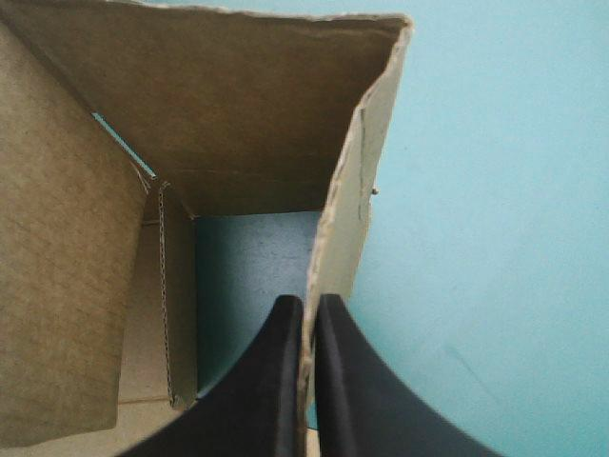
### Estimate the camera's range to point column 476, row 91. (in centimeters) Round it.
Depth: 28 centimeters.

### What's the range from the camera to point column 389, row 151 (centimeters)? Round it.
Its depth is about 28 centimeters.

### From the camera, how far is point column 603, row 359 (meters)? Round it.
The camera is 0.25 meters from point column 603, row 359.

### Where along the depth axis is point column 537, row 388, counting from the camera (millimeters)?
Point column 537, row 388 sits about 251 millimeters away.

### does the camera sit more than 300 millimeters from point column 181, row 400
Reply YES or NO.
NO

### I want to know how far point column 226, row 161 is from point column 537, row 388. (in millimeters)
Best guess: 201 millimeters.

